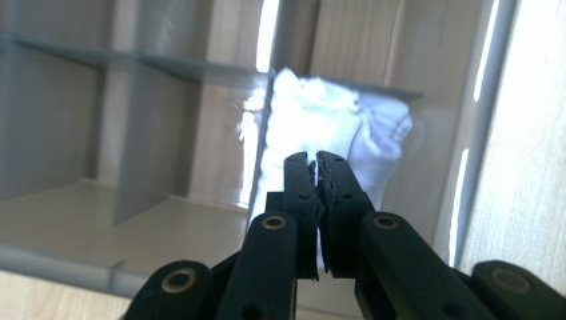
Operator: how far away is the white cloth at (327,126) from the camera in this shot
Reply in plain English.
Robot: Measured from the camera, the white cloth at (327,126) is 0.10 m away.
Operator: How far off is point (549,67) from whoever took this picture? Reply in plain English.
Robot: From the lens, point (549,67) is about 0.15 m away.
Operator: Please give distance of point (168,148) from the white cloth at (327,126). Reply in plain English.
Robot: A string stretched from point (168,148) to the white cloth at (327,126) would measure 0.10 m.
